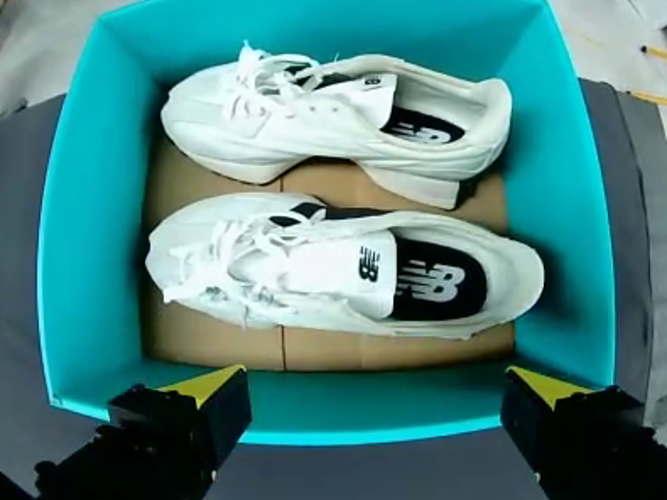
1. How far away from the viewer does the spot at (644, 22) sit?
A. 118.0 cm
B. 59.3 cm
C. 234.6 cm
A
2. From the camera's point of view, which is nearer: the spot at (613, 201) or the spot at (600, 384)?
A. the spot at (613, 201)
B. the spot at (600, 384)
B
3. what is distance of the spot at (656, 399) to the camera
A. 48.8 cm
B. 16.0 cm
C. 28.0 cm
C
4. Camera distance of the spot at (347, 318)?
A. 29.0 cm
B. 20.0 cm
B
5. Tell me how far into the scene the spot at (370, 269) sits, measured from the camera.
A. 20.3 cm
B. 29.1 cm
A
